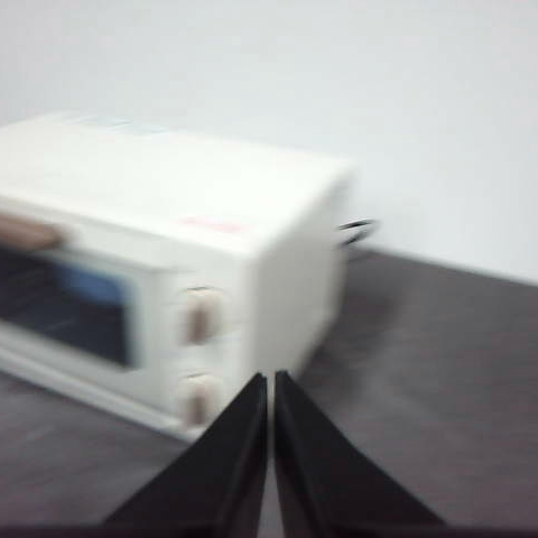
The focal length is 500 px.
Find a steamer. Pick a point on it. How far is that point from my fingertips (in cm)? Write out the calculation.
Where the fingertips would meet: at (271, 388), depth: about 12.3 cm
Steamer: at (126, 263), depth: about 35.8 cm
Ahead = object depth - fingertip depth = 35.8 - 12.3 = 23.5 cm
Right of the fingertips: about -10.1 cm
Down from the fingertips: about -3.2 cm
Distance = sqrt(ahead^2 + right^2 + down^2) = sqrt(23.5^2 + (-10.1)^2 + (-3.2)^2) = 25.8 cm
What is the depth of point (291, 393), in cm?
10.8
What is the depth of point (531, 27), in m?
0.565
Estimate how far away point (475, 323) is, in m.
0.604
